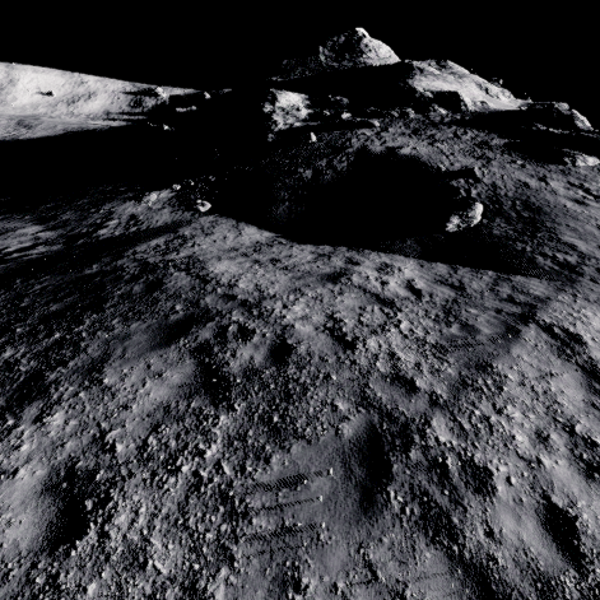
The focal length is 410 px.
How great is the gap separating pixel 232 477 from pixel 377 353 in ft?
9.63

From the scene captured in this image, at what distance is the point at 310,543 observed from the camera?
3.86m

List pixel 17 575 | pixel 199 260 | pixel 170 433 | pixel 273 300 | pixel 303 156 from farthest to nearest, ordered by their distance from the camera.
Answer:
pixel 303 156, pixel 199 260, pixel 273 300, pixel 170 433, pixel 17 575

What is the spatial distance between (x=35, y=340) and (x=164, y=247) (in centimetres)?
591

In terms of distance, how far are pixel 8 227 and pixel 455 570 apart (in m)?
18.9

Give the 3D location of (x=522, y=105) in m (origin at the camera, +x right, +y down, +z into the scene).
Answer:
(30.88, -26.94, 54.28)

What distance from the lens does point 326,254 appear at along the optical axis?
12273 millimetres

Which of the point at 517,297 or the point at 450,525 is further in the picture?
the point at 517,297

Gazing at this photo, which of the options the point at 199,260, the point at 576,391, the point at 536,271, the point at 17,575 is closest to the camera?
the point at 17,575

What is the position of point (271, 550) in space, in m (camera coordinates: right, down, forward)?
(-0.25, 2.33, 3.82)

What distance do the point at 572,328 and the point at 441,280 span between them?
3.17 m

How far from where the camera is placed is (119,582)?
11.9 ft

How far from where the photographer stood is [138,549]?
3.88 m

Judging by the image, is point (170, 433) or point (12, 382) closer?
point (170, 433)

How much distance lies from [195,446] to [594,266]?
1046 cm

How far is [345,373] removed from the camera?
5.96 m

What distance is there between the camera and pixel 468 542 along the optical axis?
3.83m

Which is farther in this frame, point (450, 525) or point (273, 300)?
point (273, 300)

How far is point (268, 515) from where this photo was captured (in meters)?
4.13

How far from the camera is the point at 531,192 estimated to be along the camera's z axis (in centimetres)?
1618

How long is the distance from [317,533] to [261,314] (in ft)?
13.9

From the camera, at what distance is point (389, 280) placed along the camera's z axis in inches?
383

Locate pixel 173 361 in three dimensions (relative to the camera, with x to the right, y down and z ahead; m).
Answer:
(-1.89, 0.92, 6.32)
